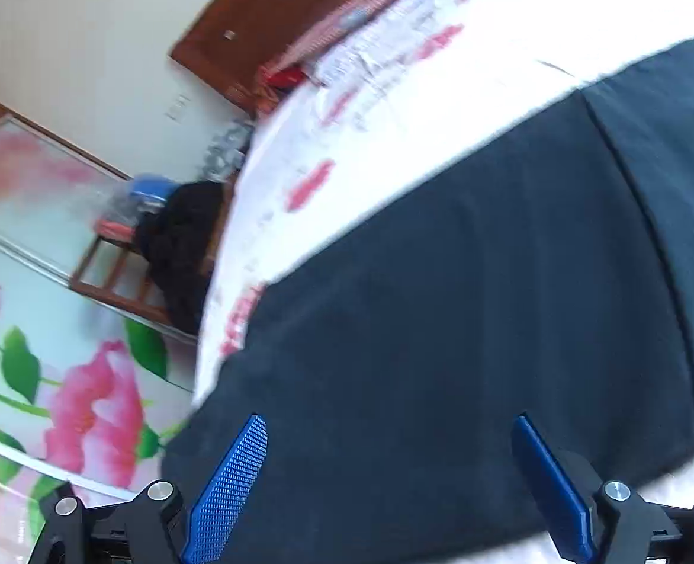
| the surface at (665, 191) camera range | 128 millimeters. |
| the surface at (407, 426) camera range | 194 millimeters. |
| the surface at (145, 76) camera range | 1556 millimeters. |
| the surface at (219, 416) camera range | 368 millimeters. |
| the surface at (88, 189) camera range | 1050 millimeters. |
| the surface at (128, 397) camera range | 1171 millimeters. |
